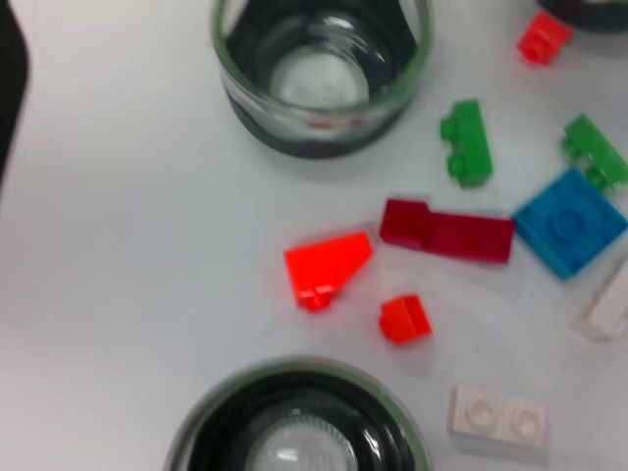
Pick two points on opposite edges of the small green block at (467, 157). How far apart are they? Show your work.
Real size ≈ 3.4 cm
Edges: (457, 102), (473, 187)
Size in the image = √((473 − 457)² + (187 − 102)²) = 86 px
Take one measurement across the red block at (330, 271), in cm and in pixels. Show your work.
Real size ≈ 2.7 cm
Edges: (291, 283), (363, 263)
Size in the image = √((363 − 291)² + (283 − 263)²) = 75 px
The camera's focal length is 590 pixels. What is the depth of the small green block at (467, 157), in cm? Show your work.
Depth = focal length × real size ÷ size in the image = 590 × 3.4 ÷ 86 = 23.3 cm
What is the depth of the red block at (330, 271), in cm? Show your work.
Depth = focal length × real size ÷ size in the image = 590 × 2.7 ÷ 75 = 21.2 cm
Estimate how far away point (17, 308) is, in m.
0.219
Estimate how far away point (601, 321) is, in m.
0.214
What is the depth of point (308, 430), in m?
0.207
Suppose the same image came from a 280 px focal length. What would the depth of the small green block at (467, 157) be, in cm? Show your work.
Depth = focal length × real size ÷ size in the image = 280 × 3.4 ÷ 86 = 11.1 cm
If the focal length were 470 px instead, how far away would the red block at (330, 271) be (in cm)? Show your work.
Depth = focal length × real size ÷ size in the image = 470 × 2.7 ÷ 75 = 16.9 cm
